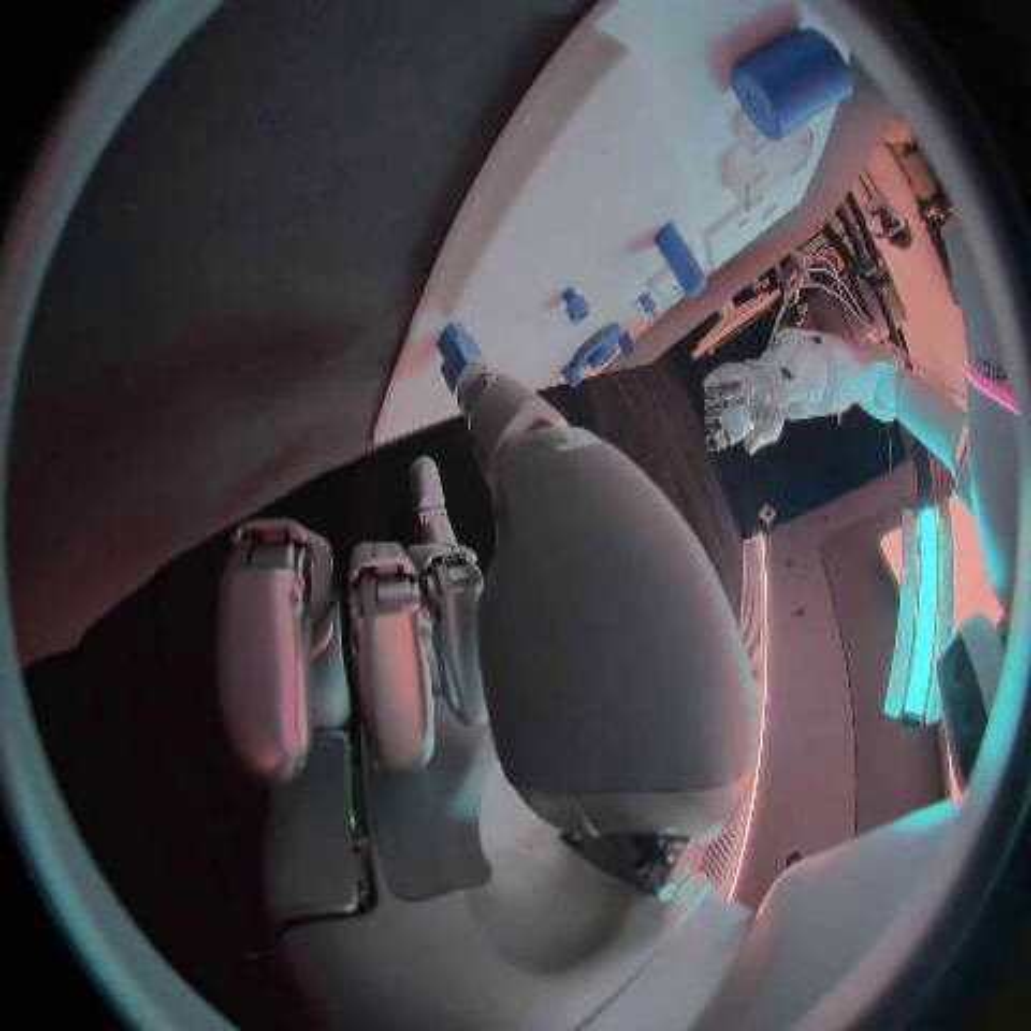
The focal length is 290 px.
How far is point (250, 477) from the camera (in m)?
0.127
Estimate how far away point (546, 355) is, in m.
0.253
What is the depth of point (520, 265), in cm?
10.7
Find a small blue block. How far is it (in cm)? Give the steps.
Position in the image: (456, 344)
Opposite edges: (441, 368), (469, 335)
Size in the image = sqrt((469 - 441)^2 + (368 - 335)^2) = 43 px
Real size: about 2.0 cm
Distance = focal length * real size / size in the image = 290 * 2.0 / 43 = 13.5 cm
